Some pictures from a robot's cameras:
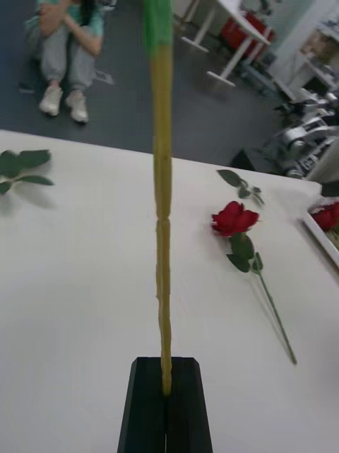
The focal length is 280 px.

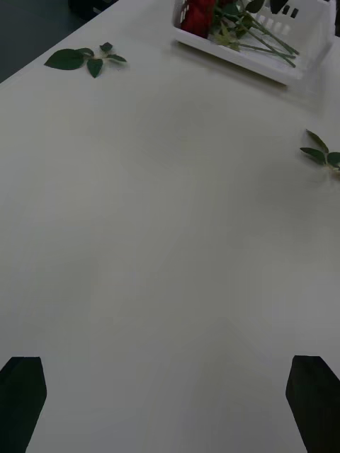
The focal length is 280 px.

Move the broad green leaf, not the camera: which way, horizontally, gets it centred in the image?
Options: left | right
right
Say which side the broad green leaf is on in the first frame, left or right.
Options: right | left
right
